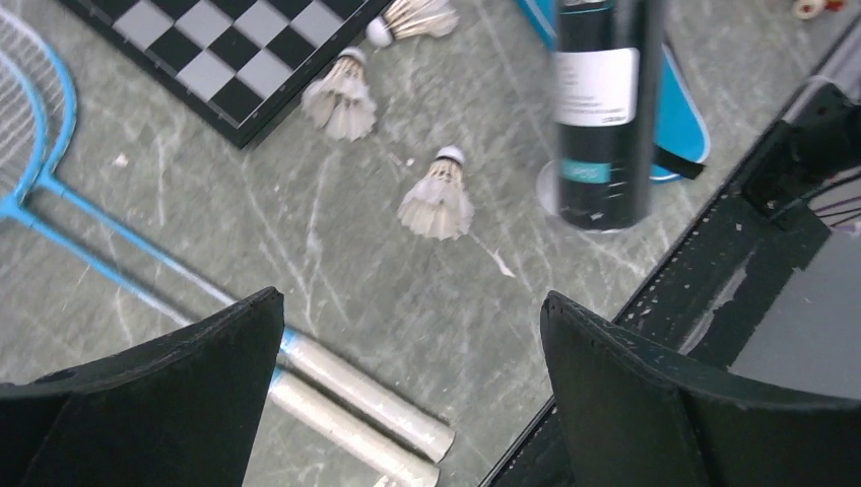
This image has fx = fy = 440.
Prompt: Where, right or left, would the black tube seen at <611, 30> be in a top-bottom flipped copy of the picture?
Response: Right

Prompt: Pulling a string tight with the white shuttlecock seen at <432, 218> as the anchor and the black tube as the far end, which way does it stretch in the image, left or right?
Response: Right

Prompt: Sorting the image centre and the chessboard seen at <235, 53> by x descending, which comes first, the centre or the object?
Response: The centre

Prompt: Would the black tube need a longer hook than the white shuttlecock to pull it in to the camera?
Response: No

